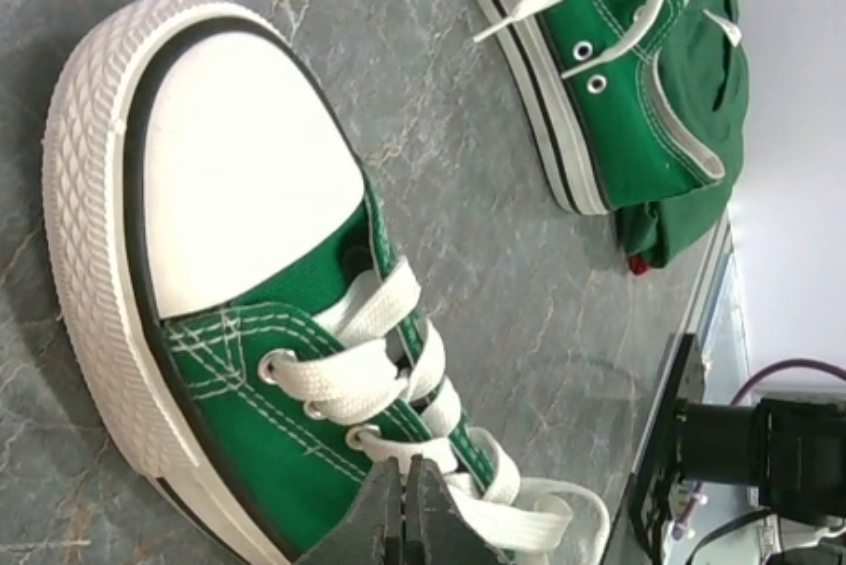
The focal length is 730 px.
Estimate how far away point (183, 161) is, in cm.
14.7
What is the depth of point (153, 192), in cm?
14.5
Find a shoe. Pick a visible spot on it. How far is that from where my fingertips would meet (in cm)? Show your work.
Where the fingertips would meet: at (404, 474), depth ≈ 14.9 cm
Shoe: at (259, 353), depth ≈ 16.5 cm
Forward = object depth - fingertip depth = 16.5 - 14.9 = 1.6 cm
Right of the fingertips ≈ -3.3 cm
Down from the fingertips ≈ -2.5 cm
Distance = √(forward² + right² + down²) = √(1.6² + (-3.3)² + (-2.5)²) = 4.4 cm
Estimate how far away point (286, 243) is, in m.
0.164
